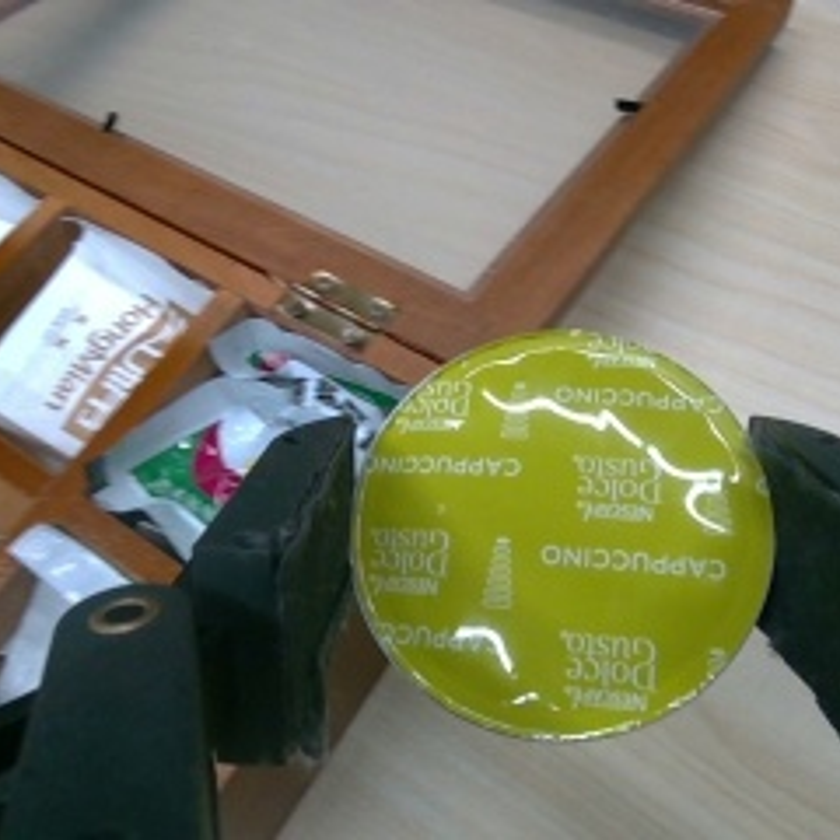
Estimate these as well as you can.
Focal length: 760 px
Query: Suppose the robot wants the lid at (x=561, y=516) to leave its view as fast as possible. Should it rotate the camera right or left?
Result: Left
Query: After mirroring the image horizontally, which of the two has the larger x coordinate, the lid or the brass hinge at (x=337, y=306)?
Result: The brass hinge
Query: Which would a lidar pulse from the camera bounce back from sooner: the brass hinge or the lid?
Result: The lid
